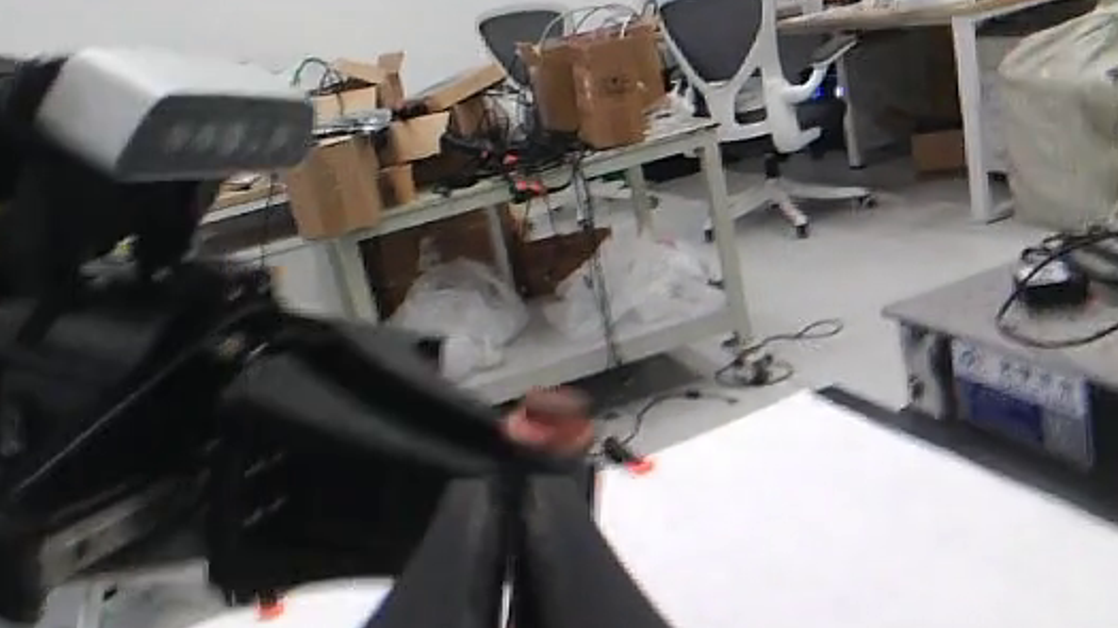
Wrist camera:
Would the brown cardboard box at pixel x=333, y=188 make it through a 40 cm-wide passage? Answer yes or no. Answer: yes
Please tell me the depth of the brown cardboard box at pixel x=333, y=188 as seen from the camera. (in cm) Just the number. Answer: 218.1
